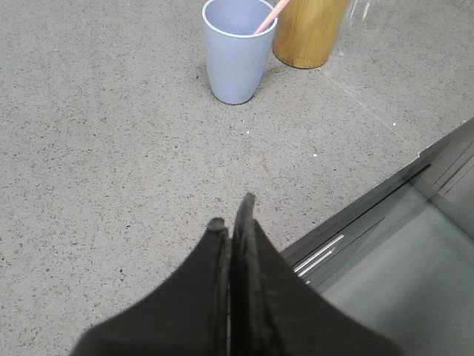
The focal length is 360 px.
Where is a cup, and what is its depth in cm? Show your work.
Pixel: (238, 52)
Edge pixels: (206, 52), (269, 52)
Span in pixels = 269 - 206 = 63 px
True span ≈ 6.7 cm
Depth = focal length · true span / span in pixels = 360 · 6.7 / 63 = 38.3 cm
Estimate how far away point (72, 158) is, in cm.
38.2
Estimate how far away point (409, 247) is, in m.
1.367
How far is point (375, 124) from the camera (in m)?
0.446
